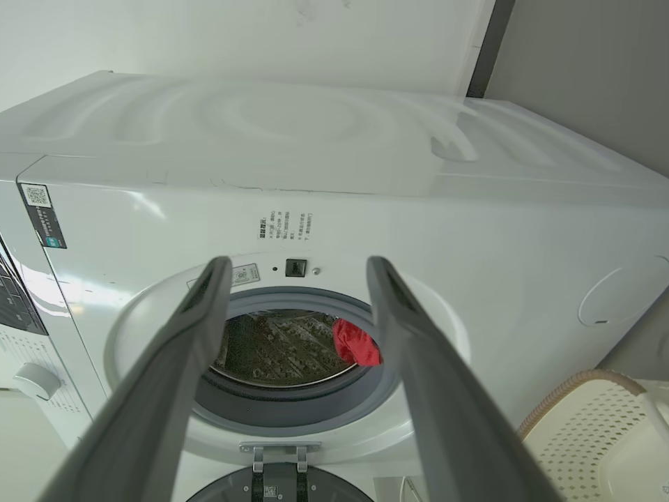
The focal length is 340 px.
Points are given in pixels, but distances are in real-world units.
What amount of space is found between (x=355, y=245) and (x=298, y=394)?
414mm

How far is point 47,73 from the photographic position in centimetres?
67.7

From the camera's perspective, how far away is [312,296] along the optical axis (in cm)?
39.7

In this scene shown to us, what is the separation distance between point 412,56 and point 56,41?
30.54 inches

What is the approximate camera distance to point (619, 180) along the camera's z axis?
0.427 metres

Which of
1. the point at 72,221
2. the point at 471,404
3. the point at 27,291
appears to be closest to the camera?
the point at 471,404

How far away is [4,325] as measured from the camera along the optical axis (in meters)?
0.357

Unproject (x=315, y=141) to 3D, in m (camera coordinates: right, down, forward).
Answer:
(-0.024, -0.131, 0.410)

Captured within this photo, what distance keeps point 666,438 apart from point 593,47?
0.566 m

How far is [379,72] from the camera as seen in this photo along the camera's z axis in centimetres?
79.5

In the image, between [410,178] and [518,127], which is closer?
[410,178]

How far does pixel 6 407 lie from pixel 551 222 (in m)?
1.741

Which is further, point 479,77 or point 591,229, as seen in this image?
point 479,77

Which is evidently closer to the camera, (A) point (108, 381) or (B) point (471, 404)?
(B) point (471, 404)

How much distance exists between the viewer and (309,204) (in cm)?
30.3

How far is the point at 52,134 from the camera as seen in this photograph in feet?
1.068

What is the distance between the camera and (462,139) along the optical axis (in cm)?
49.4

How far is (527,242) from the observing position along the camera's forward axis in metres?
0.367

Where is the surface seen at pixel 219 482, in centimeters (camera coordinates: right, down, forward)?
(-19.4, 39.2, 56.1)

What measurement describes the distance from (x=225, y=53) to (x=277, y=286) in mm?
608

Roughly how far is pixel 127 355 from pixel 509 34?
0.948 m

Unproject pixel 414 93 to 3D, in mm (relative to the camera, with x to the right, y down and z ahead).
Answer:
(177, -352, 786)

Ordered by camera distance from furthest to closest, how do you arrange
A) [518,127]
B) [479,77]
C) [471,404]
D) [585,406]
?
1. [479,77]
2. [518,127]
3. [585,406]
4. [471,404]
